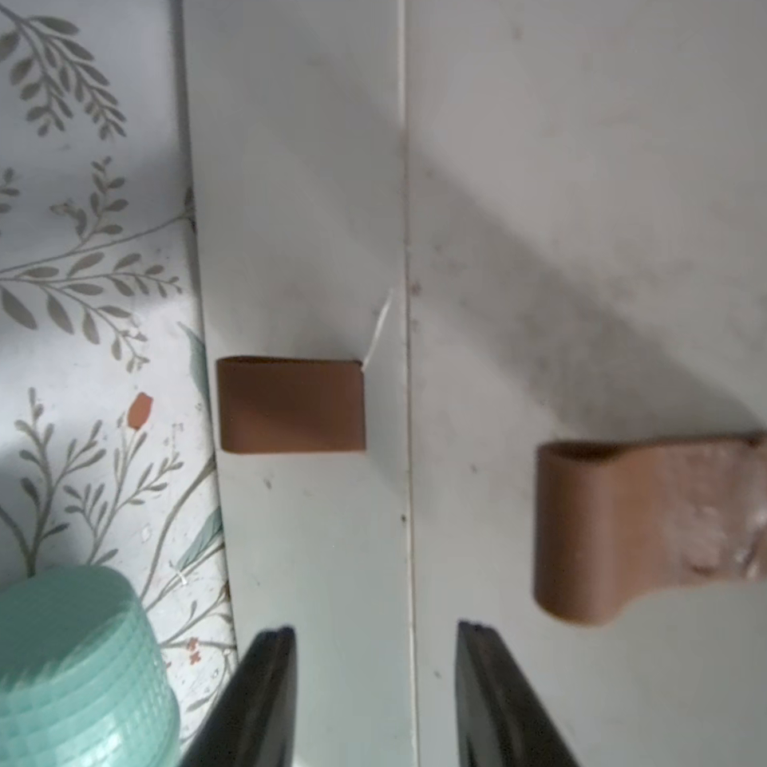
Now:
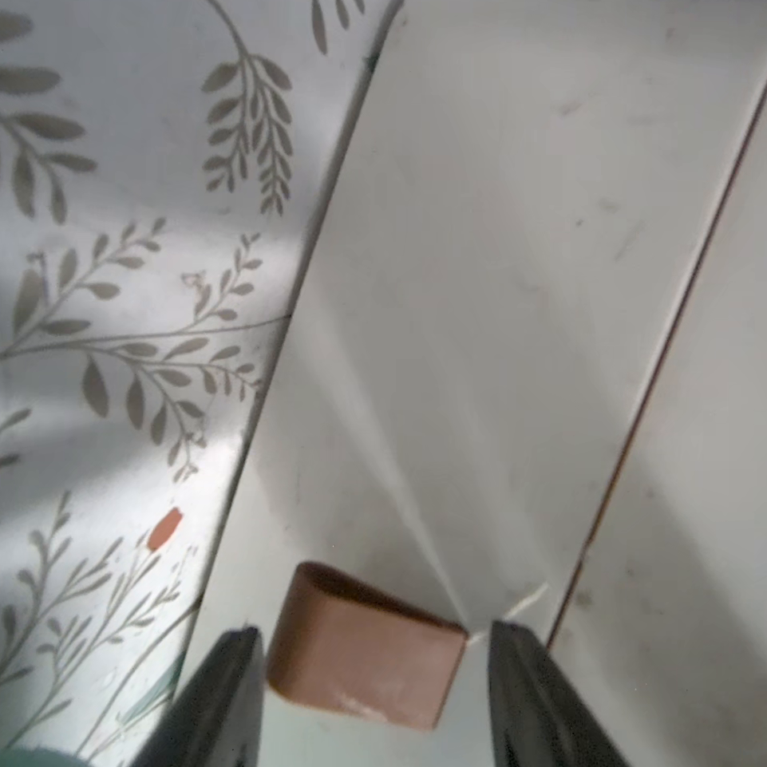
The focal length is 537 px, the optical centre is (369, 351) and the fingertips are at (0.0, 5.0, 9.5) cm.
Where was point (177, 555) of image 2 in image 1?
[164, 431]
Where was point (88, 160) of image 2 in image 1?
out of view
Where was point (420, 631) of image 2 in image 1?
[322, 371]
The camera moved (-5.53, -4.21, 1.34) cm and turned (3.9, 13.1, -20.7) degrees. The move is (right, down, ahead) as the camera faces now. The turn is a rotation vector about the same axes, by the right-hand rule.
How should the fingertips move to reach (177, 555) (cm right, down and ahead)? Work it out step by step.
Same point in image 1: (164, 431)
Lens distortion: small
With the camera's turn undone = (164, 431) rotated by (-3.9, -13.1, 20.7) degrees = (-18, 368)
Disparity in x = -18 - 177 = -195 px
Pixels from centre = -18 - 369 = -387 px
Depth = (focal length * move right - pixels from centre * move ahead) / disparity = (537 * (-5.53) - (-387) * 1.34) / (-195) = (-2969.61 - (-518.58)) / (-195) = -2451.03 / (-195) = 12.6 cm
Right of the camera: about -4.5 cm
Down from the camera: about 4.5 cm
From the fingertips = (right, down, depth) - fingertips = (-4.5, 4.5, 12.6) - (0.0, 5.0, 9.5) = (-4.5, -0.5, 3.1) cm
Between the fingers? no
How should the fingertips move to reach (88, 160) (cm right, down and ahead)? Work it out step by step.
Same point in image 1: out of view, so can't triangulate
Estimated depth: about 8.1 cm
Right of the camera: about -4.2 cm
Down from the camera: about -2.7 cm
From the fingertips = (right, down, depth) - fingertips = (-4.2, -2.7, 8.1) - (0.0, 5.0, 9.5) = (-4.2, -7.7, -1.4) cm
Between the fingers? no
